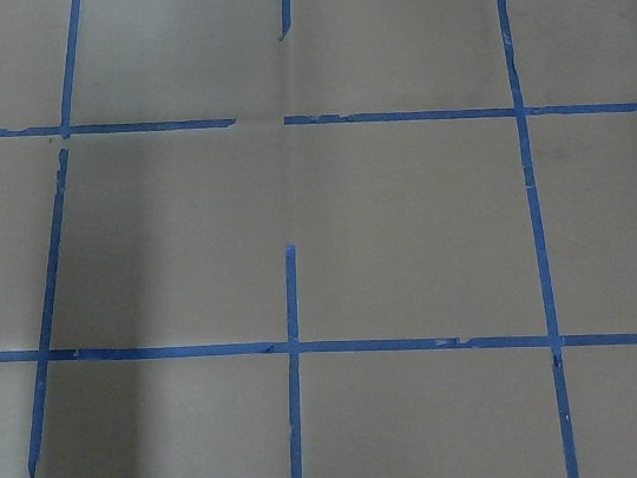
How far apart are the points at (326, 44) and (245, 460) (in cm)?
44.0
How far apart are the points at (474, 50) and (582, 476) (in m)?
0.437
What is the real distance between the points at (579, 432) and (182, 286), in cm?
39.2
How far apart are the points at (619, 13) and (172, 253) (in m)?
0.553
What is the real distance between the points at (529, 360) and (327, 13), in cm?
42.5
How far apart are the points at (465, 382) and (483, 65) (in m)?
0.338
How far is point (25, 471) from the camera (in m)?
0.752
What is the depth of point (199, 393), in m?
0.772
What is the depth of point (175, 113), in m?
0.896
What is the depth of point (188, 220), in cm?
84.1
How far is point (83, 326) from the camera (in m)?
0.805
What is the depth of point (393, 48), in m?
0.911
